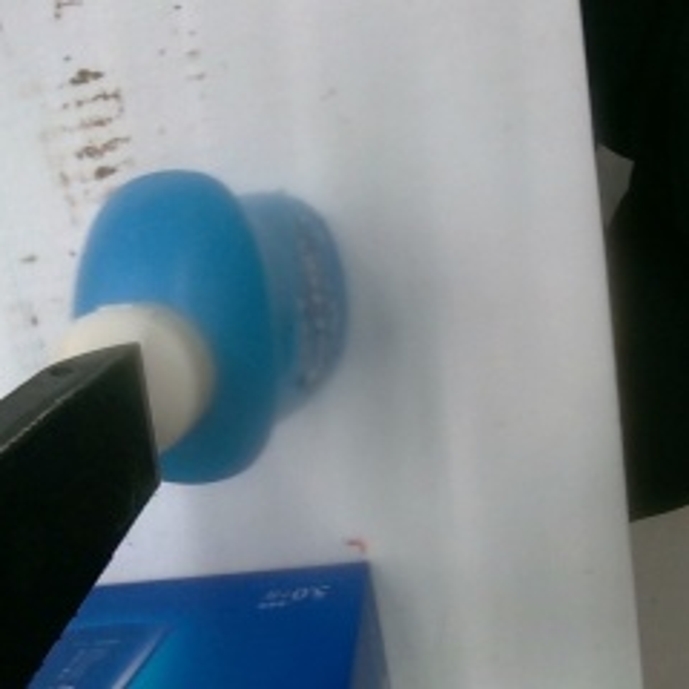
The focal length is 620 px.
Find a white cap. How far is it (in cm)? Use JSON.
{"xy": [179, 366], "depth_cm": 12.9}
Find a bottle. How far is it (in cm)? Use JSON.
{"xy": [211, 279], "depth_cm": 15.2}
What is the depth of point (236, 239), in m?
0.16
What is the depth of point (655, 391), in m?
0.41
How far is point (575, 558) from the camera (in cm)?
33.1
